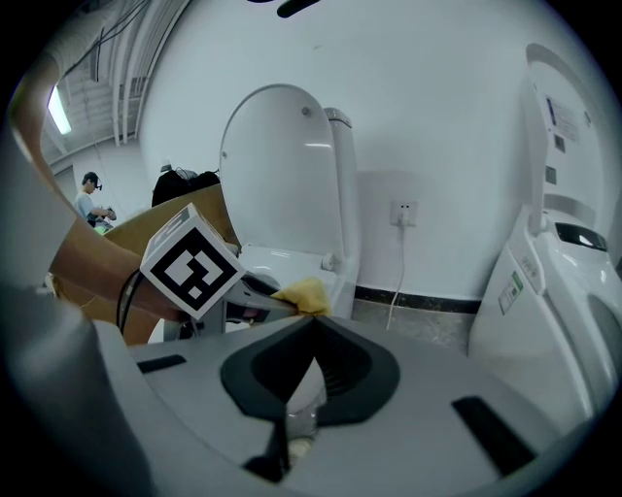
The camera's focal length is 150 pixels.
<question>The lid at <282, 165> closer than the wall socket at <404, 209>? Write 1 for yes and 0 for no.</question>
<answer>1</answer>
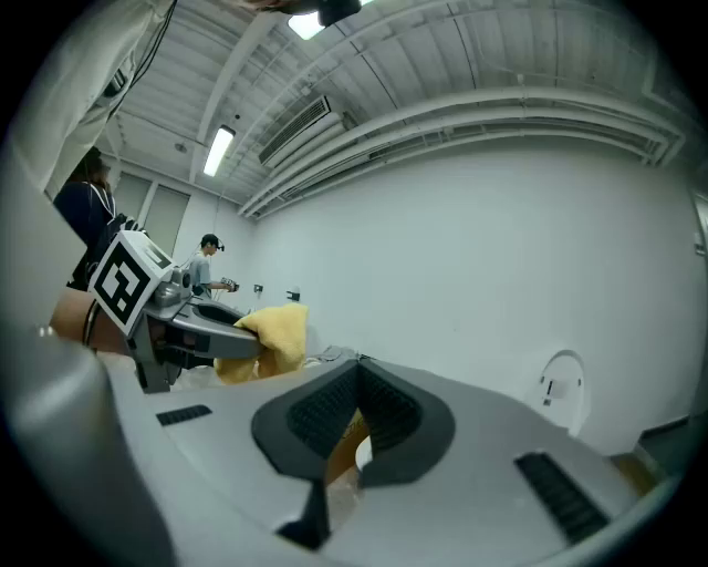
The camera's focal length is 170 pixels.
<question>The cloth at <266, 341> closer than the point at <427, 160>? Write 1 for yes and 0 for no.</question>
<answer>1</answer>
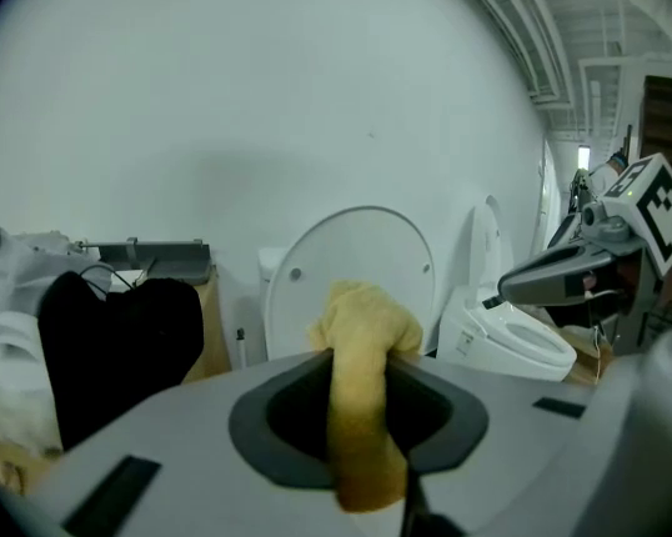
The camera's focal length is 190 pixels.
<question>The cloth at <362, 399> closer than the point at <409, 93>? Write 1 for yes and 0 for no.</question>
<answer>1</answer>
